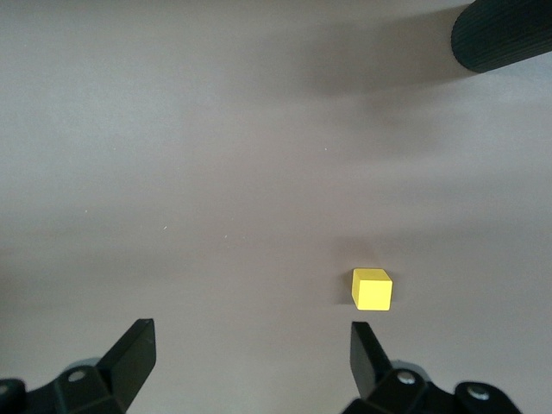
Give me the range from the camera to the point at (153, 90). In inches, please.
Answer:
about 19.5 in
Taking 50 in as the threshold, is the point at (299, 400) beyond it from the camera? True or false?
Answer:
false
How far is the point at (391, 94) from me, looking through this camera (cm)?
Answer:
about 49.1 cm
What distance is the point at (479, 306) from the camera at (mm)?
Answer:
about 561 mm
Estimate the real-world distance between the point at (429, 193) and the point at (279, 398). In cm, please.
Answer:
about 44.8 cm
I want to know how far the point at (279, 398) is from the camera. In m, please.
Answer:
about 0.608 m
